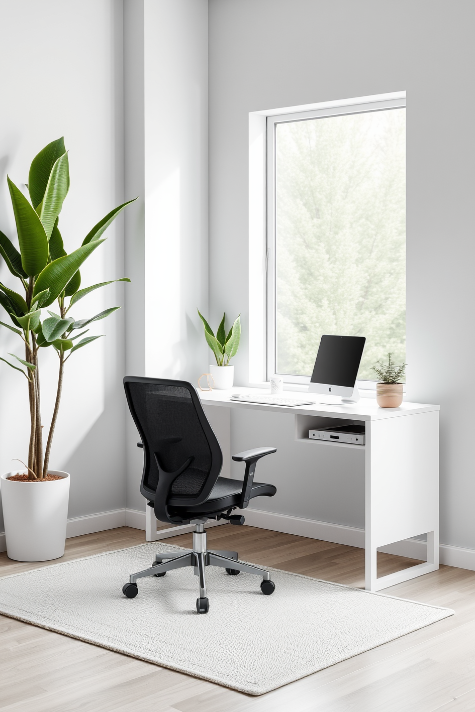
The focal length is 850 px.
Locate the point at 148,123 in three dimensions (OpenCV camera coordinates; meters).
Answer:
(-0.49, -1.28, 4.68)

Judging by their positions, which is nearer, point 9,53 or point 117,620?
point 117,620

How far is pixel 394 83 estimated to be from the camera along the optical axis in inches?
165

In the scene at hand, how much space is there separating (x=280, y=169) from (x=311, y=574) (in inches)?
91.1

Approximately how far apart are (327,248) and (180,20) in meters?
1.55

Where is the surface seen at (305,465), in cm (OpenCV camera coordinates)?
(37, 59, 464)

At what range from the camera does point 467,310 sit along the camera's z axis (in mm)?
3968

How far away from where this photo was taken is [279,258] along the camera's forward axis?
16.3 feet

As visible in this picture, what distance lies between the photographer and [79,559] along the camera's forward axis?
164 inches

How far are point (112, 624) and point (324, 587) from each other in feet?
3.20

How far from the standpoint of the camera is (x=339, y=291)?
15.2ft

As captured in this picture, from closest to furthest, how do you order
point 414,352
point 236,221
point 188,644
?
point 188,644 → point 414,352 → point 236,221

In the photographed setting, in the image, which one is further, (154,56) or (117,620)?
(154,56)

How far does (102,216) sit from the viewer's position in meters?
4.70

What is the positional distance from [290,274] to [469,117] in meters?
1.40

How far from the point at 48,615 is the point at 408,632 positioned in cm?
140

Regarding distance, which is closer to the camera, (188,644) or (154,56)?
(188,644)

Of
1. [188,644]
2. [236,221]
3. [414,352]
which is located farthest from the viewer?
[236,221]

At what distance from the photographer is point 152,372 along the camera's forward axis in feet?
15.6

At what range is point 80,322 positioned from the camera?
13.7ft

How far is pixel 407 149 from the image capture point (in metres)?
4.15

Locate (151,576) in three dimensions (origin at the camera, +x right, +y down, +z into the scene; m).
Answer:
(-0.39, 1.00, 3.87)

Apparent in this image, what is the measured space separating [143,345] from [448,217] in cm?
177
